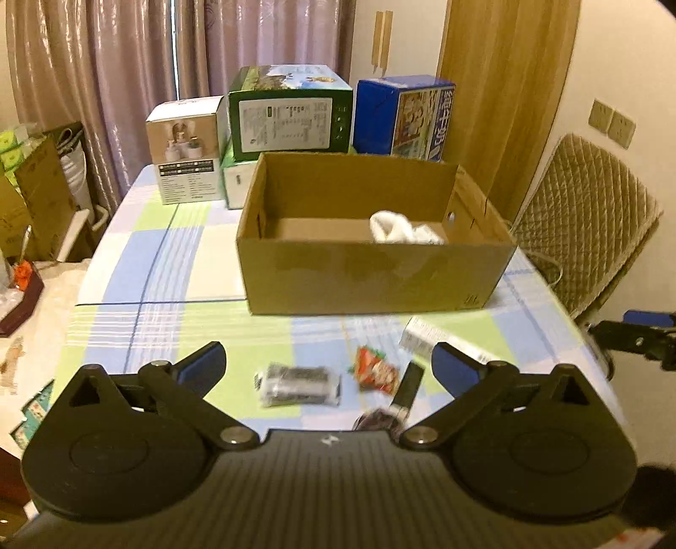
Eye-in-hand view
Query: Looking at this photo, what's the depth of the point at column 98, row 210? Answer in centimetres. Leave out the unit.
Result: 140.3
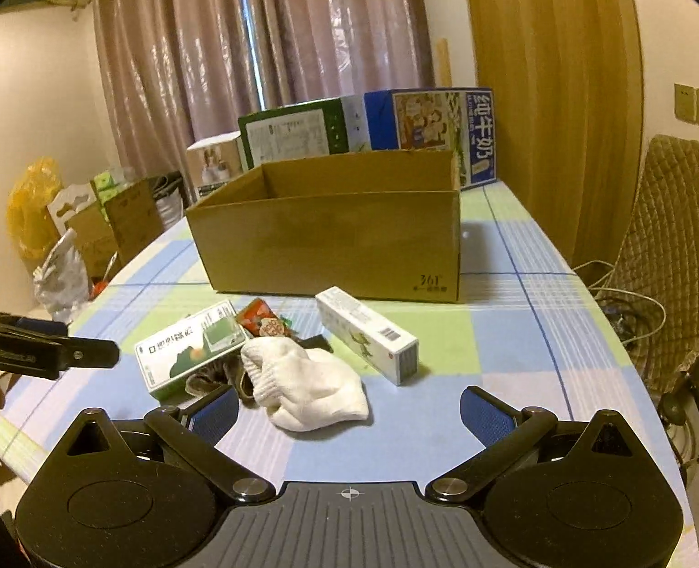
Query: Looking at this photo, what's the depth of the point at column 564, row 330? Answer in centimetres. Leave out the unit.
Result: 30.5
